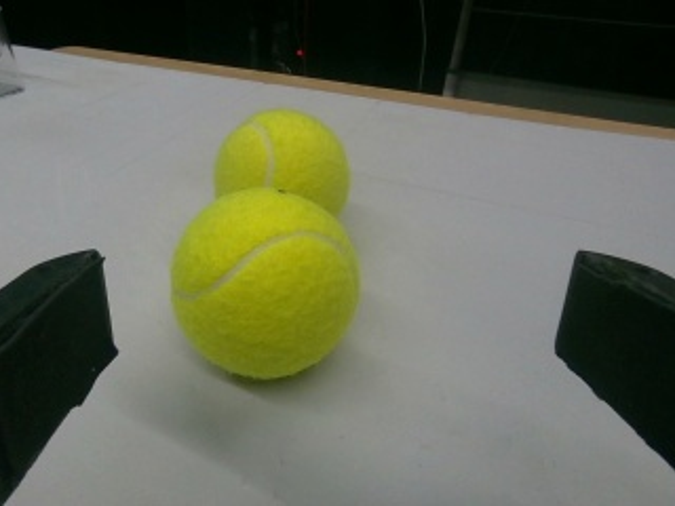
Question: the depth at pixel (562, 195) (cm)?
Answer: 29.4

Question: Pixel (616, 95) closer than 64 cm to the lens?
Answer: nope

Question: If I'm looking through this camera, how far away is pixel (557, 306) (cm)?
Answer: 21.1

